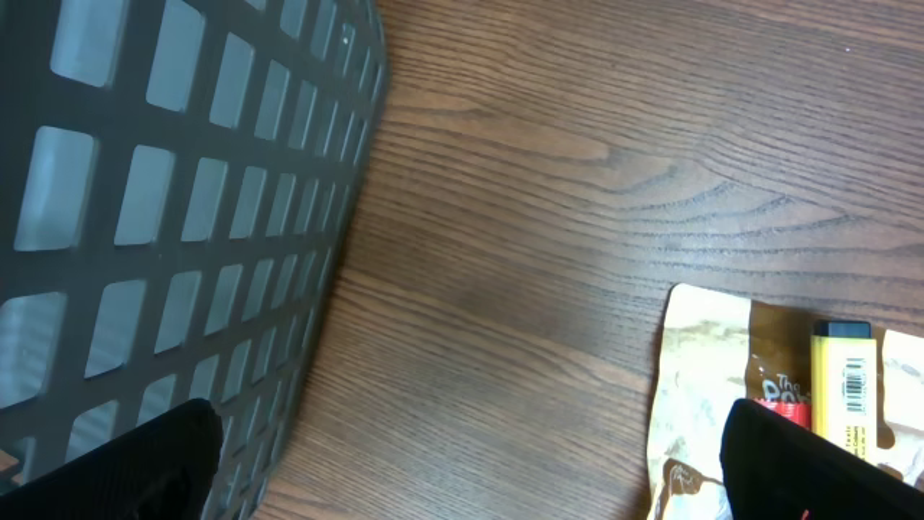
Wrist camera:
| left or right the small barcode at (x=855, y=369) | right |
| estimated depth of the small barcode at (x=855, y=369) (centimetres) | 22.1 |
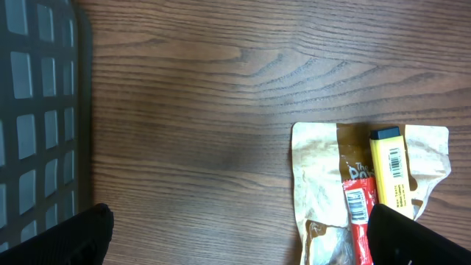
| left or right the small barcode at (x=394, y=152) | right |
| estimated depth of the small barcode at (x=394, y=152) (centimetres) | 20.2 |
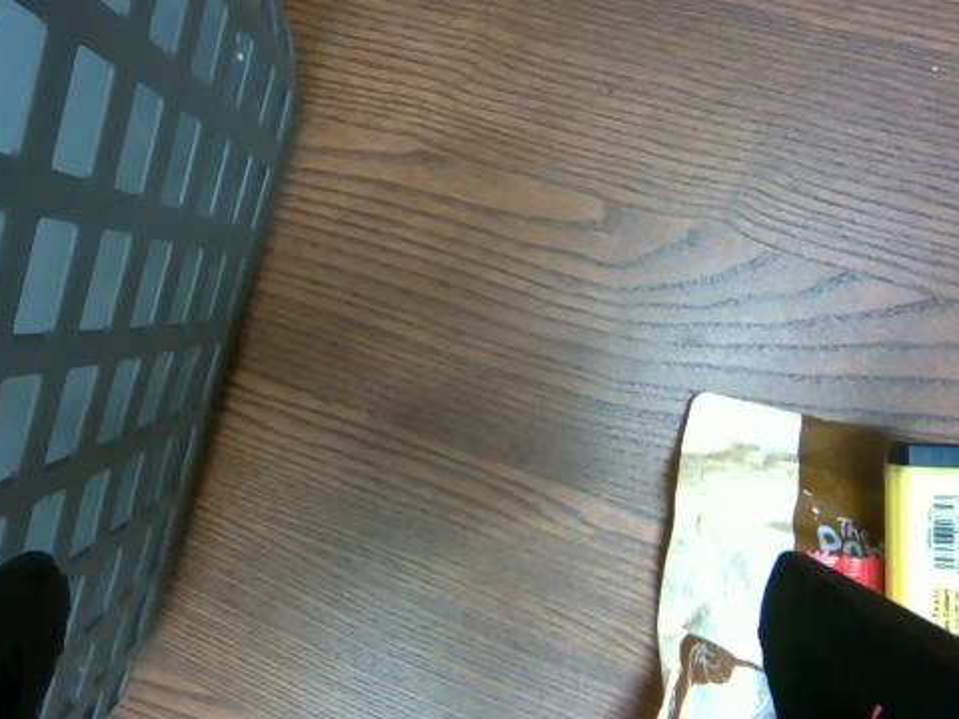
| left or right the small barcode at (x=946, y=510) | right |
| estimated depth of the small barcode at (x=946, y=510) (centimetres) | 22.1 |
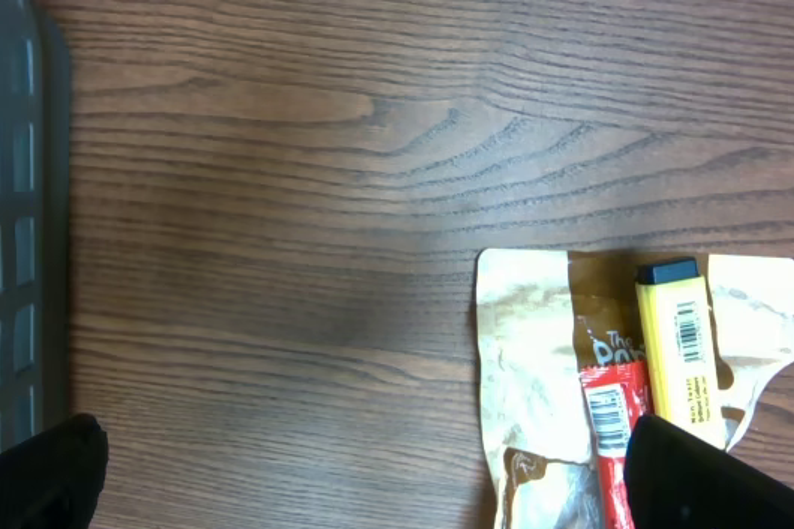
| left or right the small barcode at (x=688, y=309) | right |
| estimated depth of the small barcode at (x=688, y=309) (centimetres) | 20.2 |
